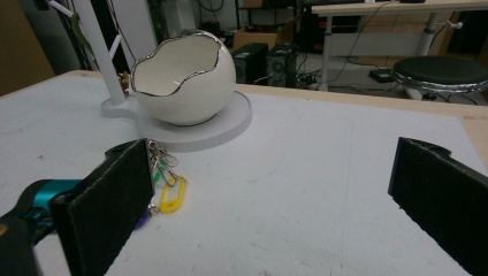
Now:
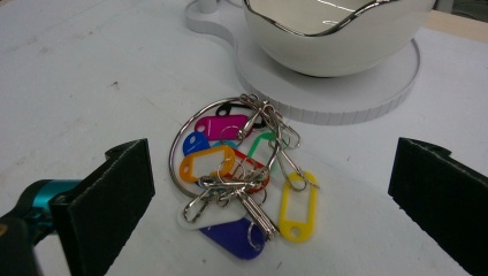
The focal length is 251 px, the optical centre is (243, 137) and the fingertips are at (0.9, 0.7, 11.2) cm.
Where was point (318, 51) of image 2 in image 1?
[178, 104]
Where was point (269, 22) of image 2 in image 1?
[147, 95]
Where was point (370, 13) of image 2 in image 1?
[195, 78]
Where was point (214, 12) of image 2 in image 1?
[123, 103]
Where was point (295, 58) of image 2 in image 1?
[169, 113]
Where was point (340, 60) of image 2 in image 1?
[191, 107]
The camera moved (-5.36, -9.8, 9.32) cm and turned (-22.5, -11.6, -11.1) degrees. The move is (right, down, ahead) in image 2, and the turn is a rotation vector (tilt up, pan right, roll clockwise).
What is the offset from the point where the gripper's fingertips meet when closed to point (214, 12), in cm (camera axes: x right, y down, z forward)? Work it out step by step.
Same point in image 1: (123, 103)
Lens distortion: small
With the camera's turn undone = (123, 103) rotated by (22.5, 11.6, 11.1) degrees = (187, -23)
Parallax in y = -23 - 12 = -35 px
Pixels from centre = -23 - 137 = -160 px
Depth = (focal length × move down - pixels from centre × move ahead) / parallax = (251 × (-9.8) - (-160) × 9.32) / (-35) = (-2459.8 - (-1491.2)) / (-35) = -968.6 / (-35) = 27.7 cm
Right of the camera ≈ -3.2 cm
Down from the camera ≈ -14.0 cm
Offset = (right, down, depth) - fingertips = (-3.2, -14.0, 27.7) - (0.9, 0.7, 11.2) = (-4.1, -14.7, 16.5) cm
Between the fingers? no
